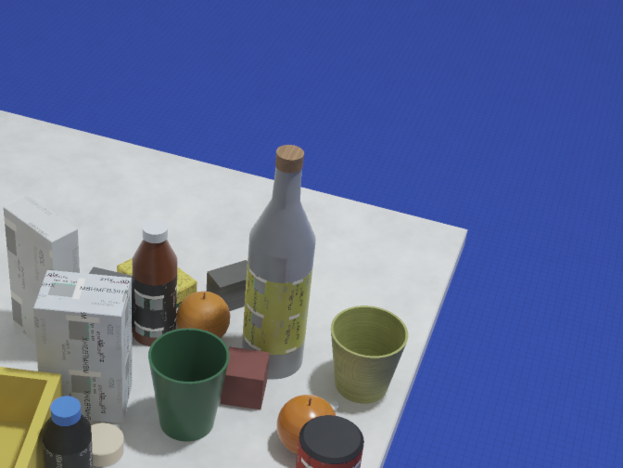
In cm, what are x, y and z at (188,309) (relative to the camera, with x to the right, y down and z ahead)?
(-14.9, 9.2, 142.1)

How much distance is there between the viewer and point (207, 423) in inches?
51.85

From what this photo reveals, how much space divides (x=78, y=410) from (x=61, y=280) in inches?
6.18

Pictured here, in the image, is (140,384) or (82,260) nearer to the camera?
(140,384)

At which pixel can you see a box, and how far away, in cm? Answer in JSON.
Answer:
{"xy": [87, 340], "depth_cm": 126.3}

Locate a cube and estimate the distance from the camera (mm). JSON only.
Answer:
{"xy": [246, 378], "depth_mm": 1345}

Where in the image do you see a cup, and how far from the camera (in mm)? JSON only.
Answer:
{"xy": [366, 340], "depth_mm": 1425}

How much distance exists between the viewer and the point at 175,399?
4.177ft

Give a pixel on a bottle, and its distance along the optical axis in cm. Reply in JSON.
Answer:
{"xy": [154, 284], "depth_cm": 138.4}

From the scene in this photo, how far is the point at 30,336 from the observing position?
143.2 cm

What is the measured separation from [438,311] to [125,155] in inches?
21.46

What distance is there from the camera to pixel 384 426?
1.369 m

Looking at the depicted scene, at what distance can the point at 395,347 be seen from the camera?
1.400m

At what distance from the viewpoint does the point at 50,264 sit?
1322mm

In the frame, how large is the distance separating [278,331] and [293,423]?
0.415 ft

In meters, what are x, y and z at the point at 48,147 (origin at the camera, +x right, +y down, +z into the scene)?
(-0.397, -0.131, 1.774)

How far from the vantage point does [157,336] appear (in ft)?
4.704

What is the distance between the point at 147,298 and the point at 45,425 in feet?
0.774

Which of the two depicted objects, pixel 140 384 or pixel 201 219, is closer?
pixel 140 384

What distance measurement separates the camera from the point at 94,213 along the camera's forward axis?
1.651 meters
